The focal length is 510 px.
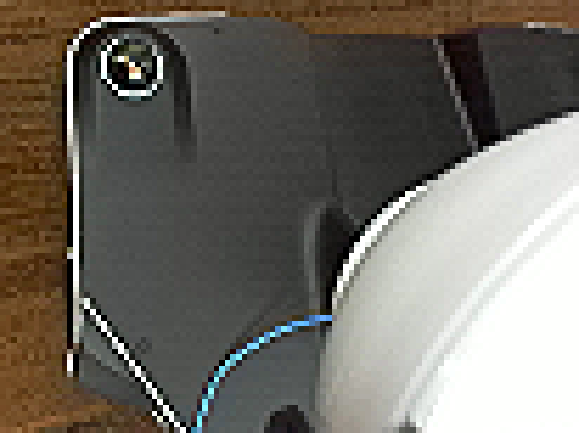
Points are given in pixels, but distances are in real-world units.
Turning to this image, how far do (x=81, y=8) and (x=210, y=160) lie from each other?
1.369 feet

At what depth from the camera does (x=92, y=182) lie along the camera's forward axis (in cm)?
40.0

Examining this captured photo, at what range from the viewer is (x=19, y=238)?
0.632 metres

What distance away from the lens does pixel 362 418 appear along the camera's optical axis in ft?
0.407

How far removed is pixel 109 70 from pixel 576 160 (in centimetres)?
38.0

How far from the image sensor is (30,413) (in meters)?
0.620

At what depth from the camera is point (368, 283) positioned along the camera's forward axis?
0.150m

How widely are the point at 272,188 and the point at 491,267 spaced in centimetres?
33.9

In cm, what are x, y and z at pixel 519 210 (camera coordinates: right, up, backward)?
(5.2, 0.1, -12.4)

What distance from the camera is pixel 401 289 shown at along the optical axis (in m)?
0.135

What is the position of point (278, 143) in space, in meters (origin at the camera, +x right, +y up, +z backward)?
(-0.011, 0.066, -0.458)

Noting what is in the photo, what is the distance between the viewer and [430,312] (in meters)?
0.123

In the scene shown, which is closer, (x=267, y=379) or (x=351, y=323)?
(x=351, y=323)

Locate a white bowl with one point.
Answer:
(525, 283)

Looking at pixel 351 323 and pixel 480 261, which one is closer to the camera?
pixel 480 261

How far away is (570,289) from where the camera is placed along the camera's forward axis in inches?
6.09

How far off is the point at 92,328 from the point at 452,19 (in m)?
0.786

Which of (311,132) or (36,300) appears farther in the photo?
(36,300)
